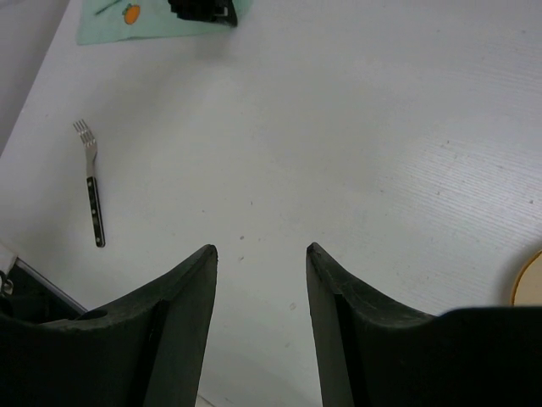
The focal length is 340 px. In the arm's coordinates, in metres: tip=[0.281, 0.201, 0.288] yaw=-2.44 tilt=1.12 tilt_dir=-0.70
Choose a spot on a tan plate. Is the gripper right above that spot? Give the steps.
Tan plate: pixel (528, 286)
Where the gripper would land: (345, 268)
Gap right in the picture ≈ 0.176 m
Gap up in the picture ≈ -0.022 m
Picture right, in the arm's axes = (cos(yaw), sin(yaw)) = (cos(-2.44), sin(-2.44)) = (-0.764, -0.645)
Picture up, in the arm's axes = (-sin(yaw), cos(yaw)) = (0.645, -0.764)
Move = gap right × picture right + gap up × picture up = 0.176 × (-0.764, -0.645) + (-0.022) × (0.645, -0.764) = (-0.149, -0.097) m
Target = tip + move = (0.281, 0.201) + (-0.149, -0.097) = (0.132, 0.104) m
Length of the move = √((-0.149)² + (-0.097)²) = 0.178 m
Lined up (within 0.02 m)? 0.178 ≥ 0.02, so no
